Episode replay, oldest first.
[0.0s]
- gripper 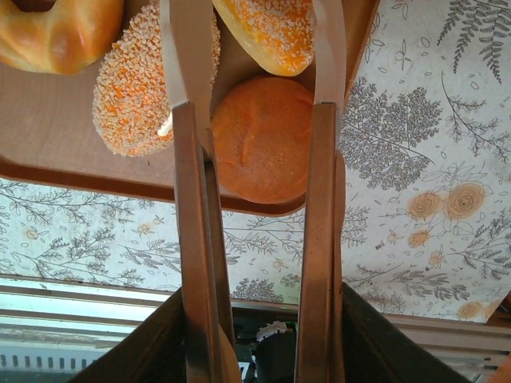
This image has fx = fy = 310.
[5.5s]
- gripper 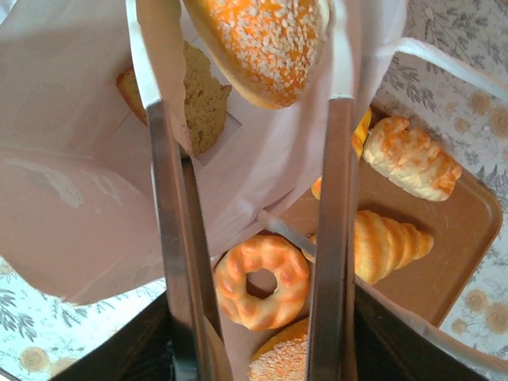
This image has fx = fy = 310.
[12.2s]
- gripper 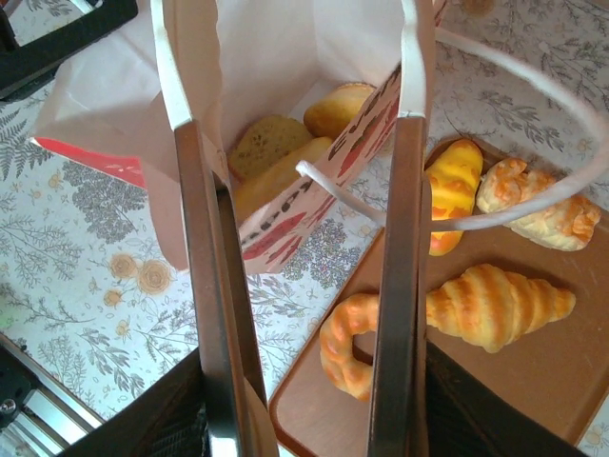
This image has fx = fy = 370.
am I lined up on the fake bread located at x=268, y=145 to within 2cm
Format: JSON {"value": false}
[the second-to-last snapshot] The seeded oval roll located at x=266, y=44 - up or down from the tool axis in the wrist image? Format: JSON {"value": "up"}
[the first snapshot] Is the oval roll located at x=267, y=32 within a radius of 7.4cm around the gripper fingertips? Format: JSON {"value": false}
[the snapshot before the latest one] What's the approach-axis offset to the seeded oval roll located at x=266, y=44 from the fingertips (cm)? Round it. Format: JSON {"value_cm": 5}
